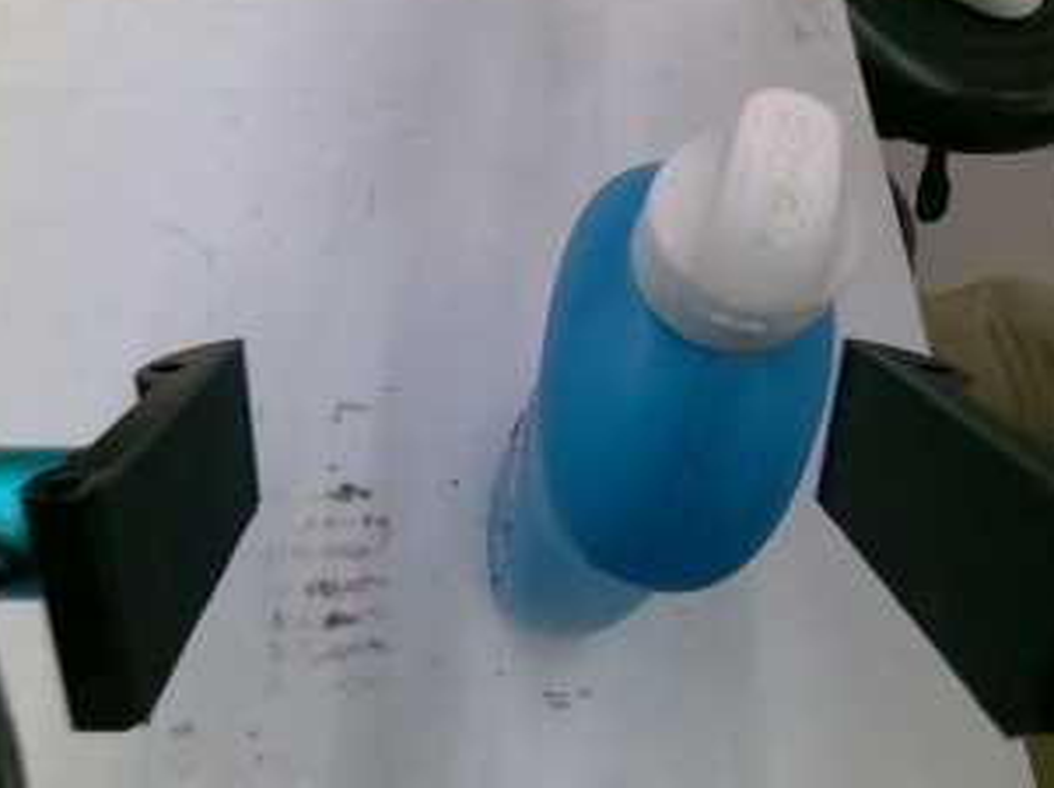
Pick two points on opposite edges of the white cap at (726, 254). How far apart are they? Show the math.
Actual span ~ 3.4 cm
Opposite edges: (662, 319), (838, 143)
Span in the image = sqrt((838 - 662)**2 + (319 - 143)**2) = 249 px
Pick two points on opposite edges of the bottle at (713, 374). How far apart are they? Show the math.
Actual span ~ 4.2 cm
Opposite edges: (547, 324), (821, 407)
Span in the image = sqrt((821 - 547)**2 + (407 - 324)**2) = 286 px
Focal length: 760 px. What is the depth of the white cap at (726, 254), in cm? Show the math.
Depth = focal length * actual span / span in the image = 760 * 3.4 / 249 = 10.4 cm
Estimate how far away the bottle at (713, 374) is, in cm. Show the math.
Depth = focal length * actual span / span in the image = 760 * 4.2 / 286 = 11.2 cm
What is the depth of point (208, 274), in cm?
31.3
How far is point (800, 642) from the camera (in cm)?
26.6
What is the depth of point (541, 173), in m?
0.338
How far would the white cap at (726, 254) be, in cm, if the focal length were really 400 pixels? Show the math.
Depth = focal length * actual span / span in the image = 400 * 3.4 / 249 = 5.5 cm
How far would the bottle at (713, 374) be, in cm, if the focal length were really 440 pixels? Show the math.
Depth = focal length * actual span / span in the image = 440 * 4.2 / 286 = 6.5 cm
